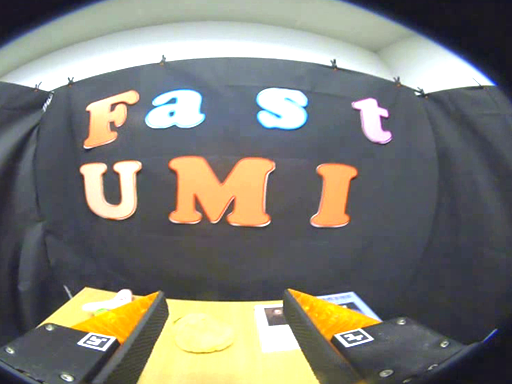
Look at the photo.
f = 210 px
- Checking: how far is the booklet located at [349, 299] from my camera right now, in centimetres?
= 67.1
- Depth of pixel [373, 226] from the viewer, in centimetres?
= 73.8
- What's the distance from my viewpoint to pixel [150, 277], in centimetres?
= 70.7
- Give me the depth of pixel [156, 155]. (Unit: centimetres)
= 63.0
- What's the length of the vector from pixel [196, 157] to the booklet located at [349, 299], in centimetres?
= 76.2
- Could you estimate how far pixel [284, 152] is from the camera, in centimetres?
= 66.4
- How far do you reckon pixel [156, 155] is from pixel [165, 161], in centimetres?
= 4.2
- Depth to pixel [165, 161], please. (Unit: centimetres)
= 63.6
